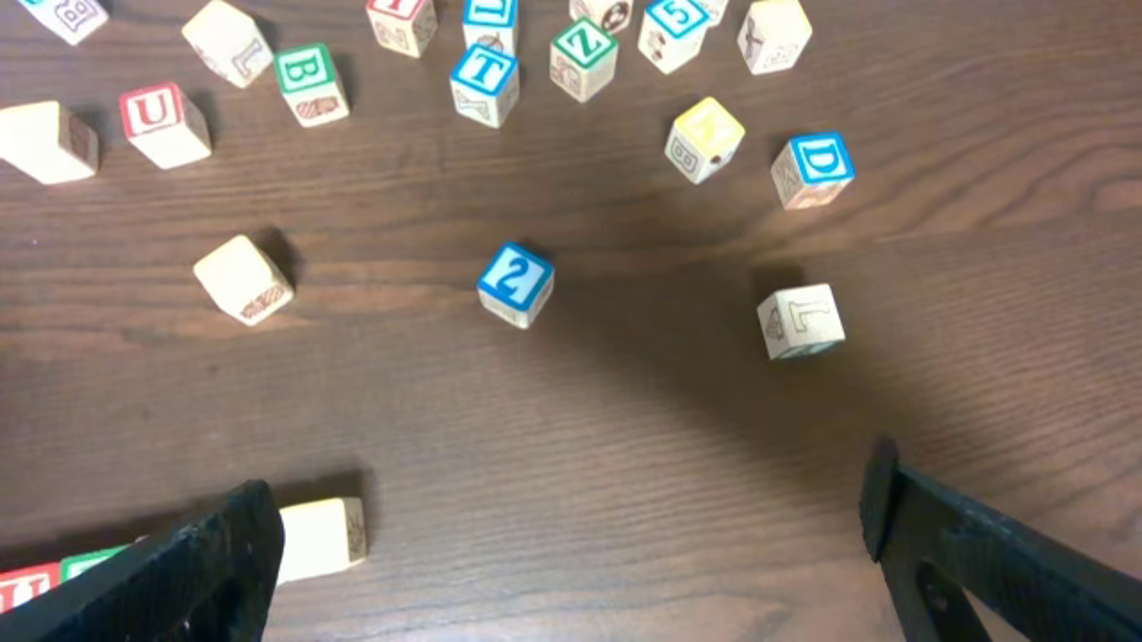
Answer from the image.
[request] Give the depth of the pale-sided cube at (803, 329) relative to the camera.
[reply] 29.0 centimeters
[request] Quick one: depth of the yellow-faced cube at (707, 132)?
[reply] 32.4 centimeters
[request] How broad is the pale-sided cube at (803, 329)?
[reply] 3.8 centimeters
